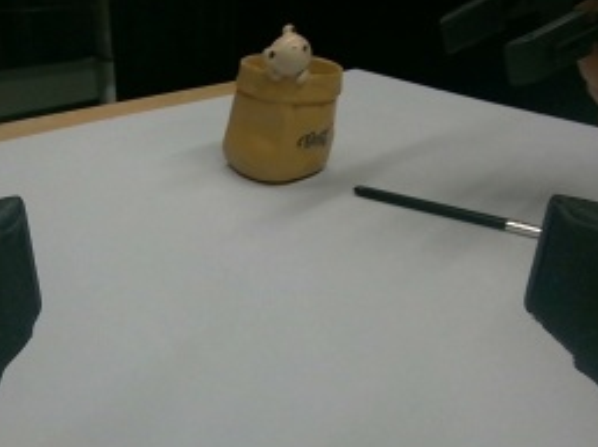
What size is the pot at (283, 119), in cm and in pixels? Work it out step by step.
Real size ~ 10.2 cm
Edge pixels: (269, 184), (300, 36)
Size in the image = sqrt((300 - 269)**2 + (184 - 36)**2) = 151 px
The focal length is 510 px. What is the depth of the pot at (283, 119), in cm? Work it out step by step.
Depth = focal length * real size / size in the image = 510 * 10.2 / 151 = 34.5 cm
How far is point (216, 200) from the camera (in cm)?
34.5
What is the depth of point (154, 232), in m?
0.301
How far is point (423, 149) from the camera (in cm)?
46.1
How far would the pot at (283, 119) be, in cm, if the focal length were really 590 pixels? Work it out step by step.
Depth = focal length * real size / size in the image = 590 * 10.2 / 151 = 39.9 cm
